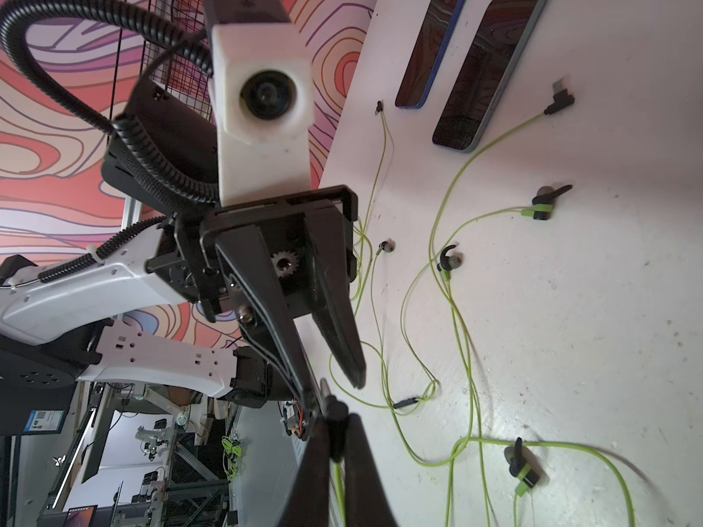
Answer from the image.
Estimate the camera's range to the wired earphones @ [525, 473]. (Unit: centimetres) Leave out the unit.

21.3

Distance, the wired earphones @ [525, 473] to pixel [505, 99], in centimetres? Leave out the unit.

30.6

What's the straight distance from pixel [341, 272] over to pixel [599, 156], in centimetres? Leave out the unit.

21.5

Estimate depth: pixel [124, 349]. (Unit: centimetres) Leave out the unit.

37.4

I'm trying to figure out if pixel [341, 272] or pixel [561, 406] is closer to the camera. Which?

pixel [341, 272]

